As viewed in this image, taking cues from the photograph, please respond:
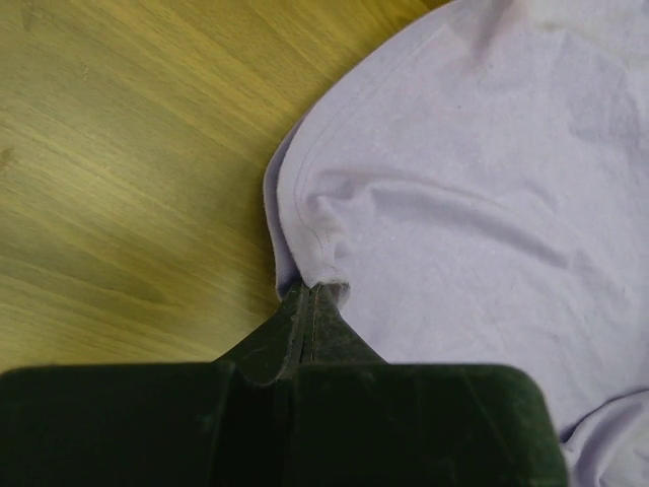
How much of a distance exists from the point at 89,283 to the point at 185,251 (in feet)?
0.139

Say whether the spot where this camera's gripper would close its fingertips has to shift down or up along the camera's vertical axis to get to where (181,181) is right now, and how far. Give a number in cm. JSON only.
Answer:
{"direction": "up", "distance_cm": 4.9}

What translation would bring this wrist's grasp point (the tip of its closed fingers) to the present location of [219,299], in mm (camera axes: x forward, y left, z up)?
(50, 48, -9)

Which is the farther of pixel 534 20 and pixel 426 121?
pixel 534 20

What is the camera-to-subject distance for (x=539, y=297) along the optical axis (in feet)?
1.051

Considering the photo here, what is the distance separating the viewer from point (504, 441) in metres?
0.030

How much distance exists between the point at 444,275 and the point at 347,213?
3.53 inches

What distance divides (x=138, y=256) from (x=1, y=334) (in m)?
0.059

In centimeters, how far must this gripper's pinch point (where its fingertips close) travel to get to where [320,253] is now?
5.2

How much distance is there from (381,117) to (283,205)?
0.087 meters

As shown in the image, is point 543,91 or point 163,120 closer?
point 163,120

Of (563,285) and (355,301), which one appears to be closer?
(355,301)

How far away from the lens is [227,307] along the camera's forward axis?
202 mm

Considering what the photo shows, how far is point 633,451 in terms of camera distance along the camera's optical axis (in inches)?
15.69

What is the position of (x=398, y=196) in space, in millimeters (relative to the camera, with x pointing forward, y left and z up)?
(241, -43, 32)

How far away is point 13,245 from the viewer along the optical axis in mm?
159

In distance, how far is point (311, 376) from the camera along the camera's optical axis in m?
0.036

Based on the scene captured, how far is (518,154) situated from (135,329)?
0.280 m

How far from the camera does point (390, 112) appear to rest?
9.55 inches

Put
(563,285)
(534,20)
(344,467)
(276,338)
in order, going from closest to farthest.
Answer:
(344,467) < (276,338) < (534,20) < (563,285)

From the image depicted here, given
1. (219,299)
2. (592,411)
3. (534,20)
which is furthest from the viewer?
(592,411)

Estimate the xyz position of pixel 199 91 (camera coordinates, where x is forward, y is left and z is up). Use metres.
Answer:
(0.190, 0.062, 0.076)

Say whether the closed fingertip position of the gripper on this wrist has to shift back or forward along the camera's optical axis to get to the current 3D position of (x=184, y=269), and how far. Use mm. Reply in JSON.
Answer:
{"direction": "forward", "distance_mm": 41}

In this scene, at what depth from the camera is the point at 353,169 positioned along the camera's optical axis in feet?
0.759

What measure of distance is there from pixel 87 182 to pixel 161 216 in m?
0.033

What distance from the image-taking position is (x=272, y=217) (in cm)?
20.1

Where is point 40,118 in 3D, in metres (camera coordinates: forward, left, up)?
(0.161, 0.118, 0.054)
